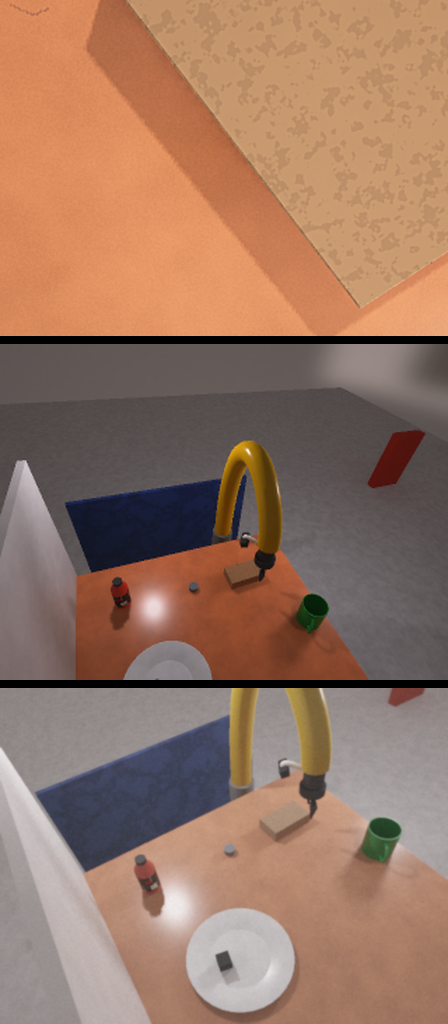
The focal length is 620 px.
larger camera distance pixel (44, 133) or pixel (390, 216)	pixel (44, 133)
extra camera distance pixel (3, 82) compared to the box seen at (332, 54) (centimetres)	4.3
camera range to pixel (444, 10) (centimetres)	18.4
estimated depth of pixel (280, 74) (centimetres)	18.9
range the box seen at (332, 54) to pixel (280, 74) (centimetres)	1.6
